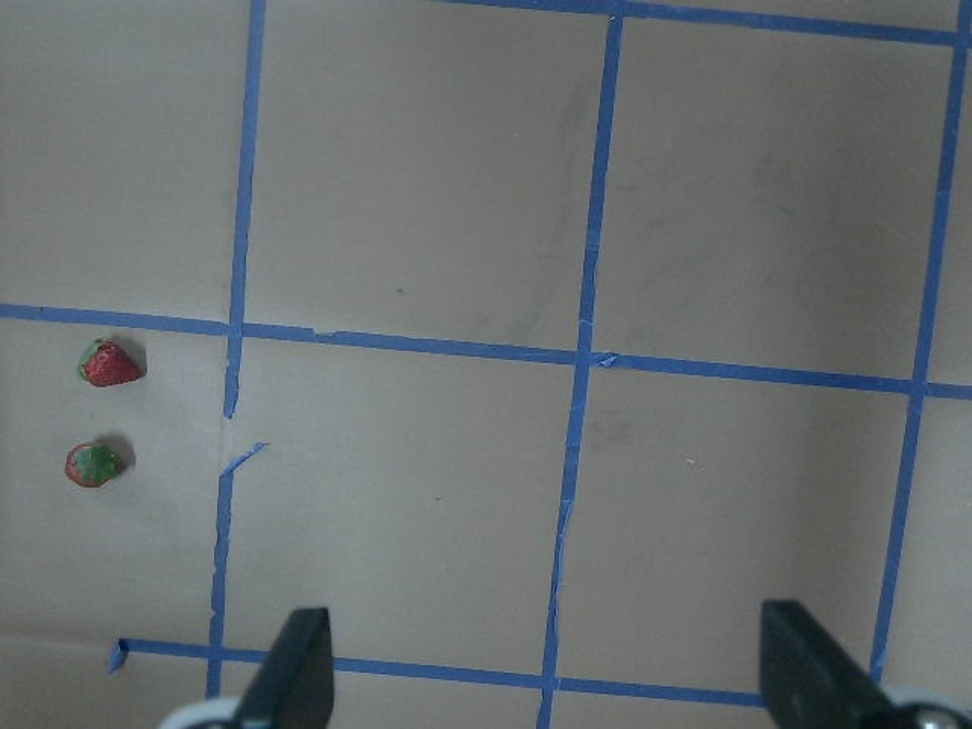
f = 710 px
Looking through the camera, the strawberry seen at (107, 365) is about 46.7 cm away.
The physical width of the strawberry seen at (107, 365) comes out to 3.1 cm.
